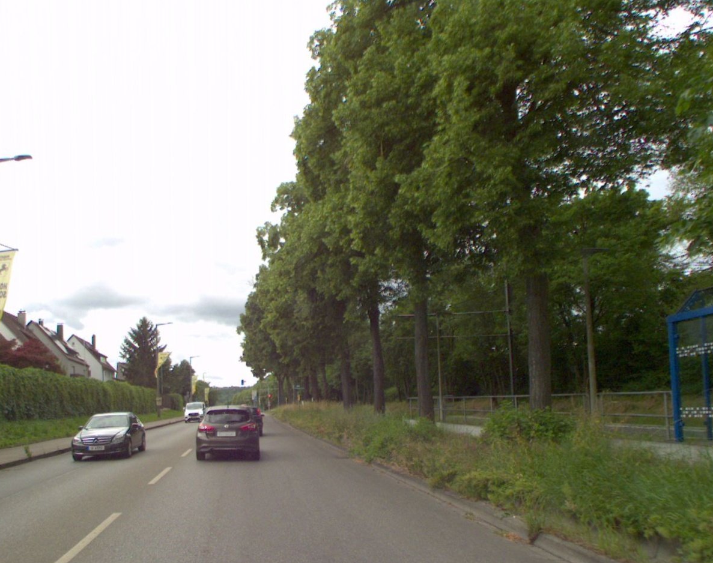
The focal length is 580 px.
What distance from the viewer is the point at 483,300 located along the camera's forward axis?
46114mm

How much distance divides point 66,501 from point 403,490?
5775mm

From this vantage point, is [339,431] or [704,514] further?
[339,431]

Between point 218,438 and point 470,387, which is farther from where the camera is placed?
point 470,387

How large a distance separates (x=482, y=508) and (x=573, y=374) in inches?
1328

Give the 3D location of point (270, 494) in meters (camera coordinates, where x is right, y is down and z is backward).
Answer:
(-1.40, 3.48, -9.24)

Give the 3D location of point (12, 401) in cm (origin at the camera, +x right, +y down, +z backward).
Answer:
(-1716, 565, -2610)

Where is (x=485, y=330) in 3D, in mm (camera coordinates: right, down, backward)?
(8853, 3638, -44343)

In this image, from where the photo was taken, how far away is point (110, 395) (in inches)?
1756

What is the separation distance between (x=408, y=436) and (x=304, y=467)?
2536 millimetres

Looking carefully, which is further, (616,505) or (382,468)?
(382,468)

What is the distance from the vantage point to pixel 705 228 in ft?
19.1

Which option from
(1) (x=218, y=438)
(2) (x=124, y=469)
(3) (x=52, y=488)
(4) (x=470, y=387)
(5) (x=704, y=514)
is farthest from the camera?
(4) (x=470, y=387)

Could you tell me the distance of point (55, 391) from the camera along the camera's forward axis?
1278 inches

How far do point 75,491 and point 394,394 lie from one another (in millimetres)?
70274

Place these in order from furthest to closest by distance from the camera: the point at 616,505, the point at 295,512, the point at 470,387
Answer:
the point at 470,387 → the point at 295,512 → the point at 616,505

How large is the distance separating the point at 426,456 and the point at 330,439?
11.3 metres

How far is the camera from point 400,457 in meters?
12.6

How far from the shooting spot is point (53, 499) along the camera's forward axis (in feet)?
28.9

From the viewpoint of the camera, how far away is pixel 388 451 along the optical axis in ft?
45.5

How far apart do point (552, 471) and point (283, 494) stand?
14.4ft

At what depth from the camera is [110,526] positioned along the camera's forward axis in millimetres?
6520

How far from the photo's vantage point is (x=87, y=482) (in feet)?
35.6
